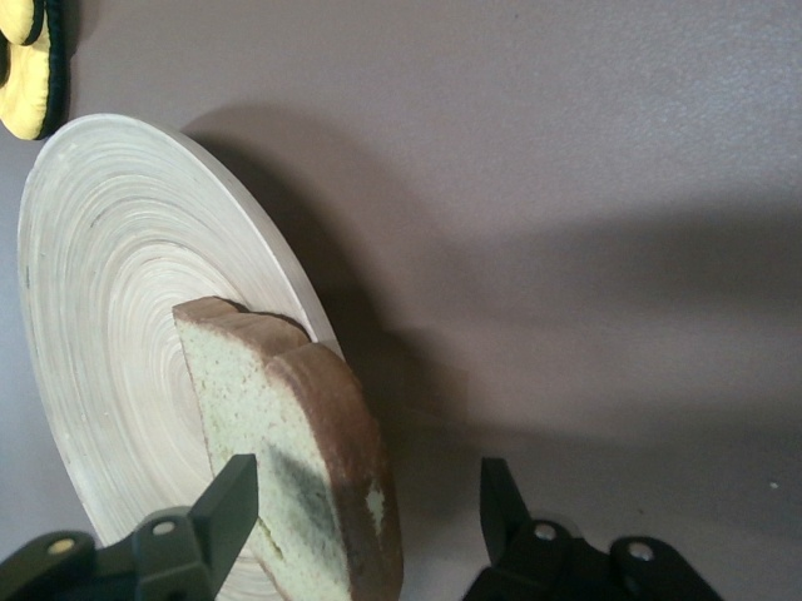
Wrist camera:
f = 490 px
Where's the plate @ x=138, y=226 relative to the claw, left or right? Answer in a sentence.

To grasp the plate @ x=138, y=226, the jaws have to slide left.

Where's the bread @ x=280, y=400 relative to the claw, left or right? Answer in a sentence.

To grasp the bread @ x=280, y=400, the jaws have to slide left.

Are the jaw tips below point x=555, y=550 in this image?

No.

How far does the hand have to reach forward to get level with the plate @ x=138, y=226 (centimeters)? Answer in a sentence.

In the gripper's forward direction, the gap from the tips to the plate @ x=138, y=226 measures 9.7 centimetres.

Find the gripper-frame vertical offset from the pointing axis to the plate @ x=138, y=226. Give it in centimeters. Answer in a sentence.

To line the gripper up with the plate @ x=138, y=226 in its own frame, it must move 8.9 centimetres up.

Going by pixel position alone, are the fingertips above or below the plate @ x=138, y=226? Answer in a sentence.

In the 2D image, the fingertips are below the plate @ x=138, y=226.

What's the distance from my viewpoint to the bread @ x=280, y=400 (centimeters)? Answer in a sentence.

The bread @ x=280, y=400 sits 14.5 centimetres from the camera.

